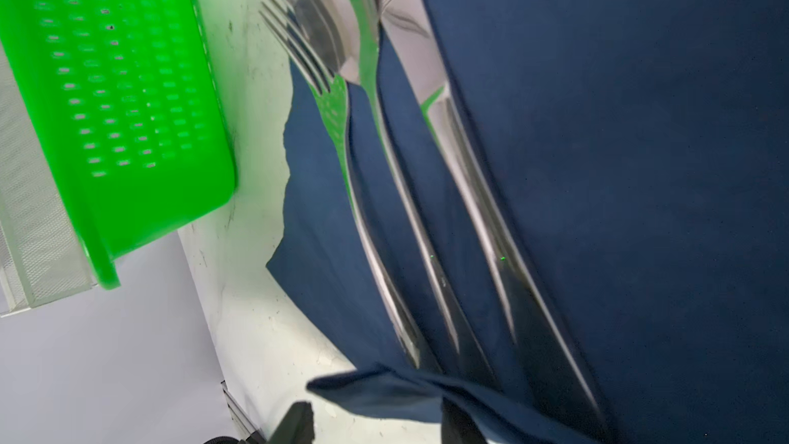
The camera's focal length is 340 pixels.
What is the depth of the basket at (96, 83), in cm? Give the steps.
Real size ~ 10.4 cm
Edges: (27, 110), (204, 43)
Apparent size = sqrt((204 - 27)**2 + (110 - 43)**2) = 189 px
Distance from the camera = focal length * real size / apparent size = 340 * 10.4 / 189 = 18.7 cm
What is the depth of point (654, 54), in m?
0.059
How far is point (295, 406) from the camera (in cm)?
8.8
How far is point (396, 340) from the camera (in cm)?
14.3
